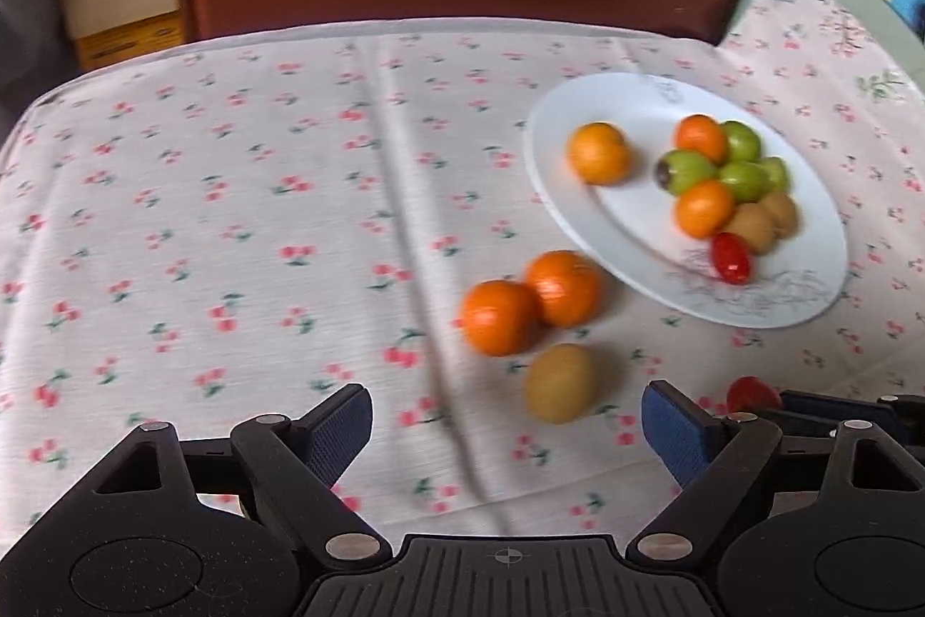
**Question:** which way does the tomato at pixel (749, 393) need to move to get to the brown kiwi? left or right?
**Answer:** left

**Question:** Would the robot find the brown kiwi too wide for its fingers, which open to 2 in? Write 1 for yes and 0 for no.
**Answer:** 0

